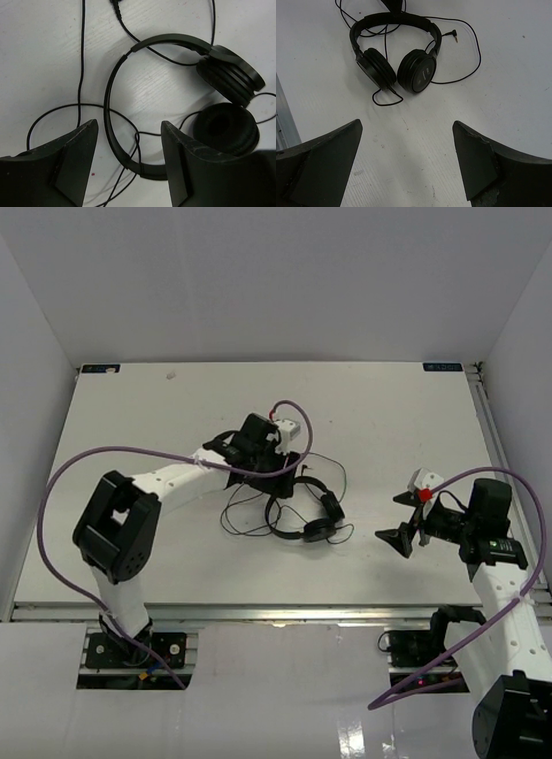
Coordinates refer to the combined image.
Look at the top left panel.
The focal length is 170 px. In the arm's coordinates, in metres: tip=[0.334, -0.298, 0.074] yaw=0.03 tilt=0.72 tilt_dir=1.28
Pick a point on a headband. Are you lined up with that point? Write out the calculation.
Headband: at (113, 142)
Spot straight below the gripper: (118, 109)
Offset right in the image ~ -0.008 m
Offset up in the image ~ -0.038 m
Image right, in the arm's axes = (cos(yaw), sin(yaw)) = (cos(0.03), sin(0.03)) = (1.000, 0.030)
Image up, in the arm's axes = (-sin(yaw), cos(yaw)) = (-0.030, 1.000)
Move = offset right * image right + offset up * image up = -0.008 * (1.000, 0.030) + (-0.038) * (-0.030, 1.000) = (-0.007, -0.038) m
Target = tip + move = (0.334, -0.298) + (-0.007, -0.038) = (0.327, -0.336) m
Distance to move = sqrt((-0.007)**2 + (-0.038)**2) = 0.039 m
Lined up (within 0.02 m)? 0.039 >= 0.02, so no
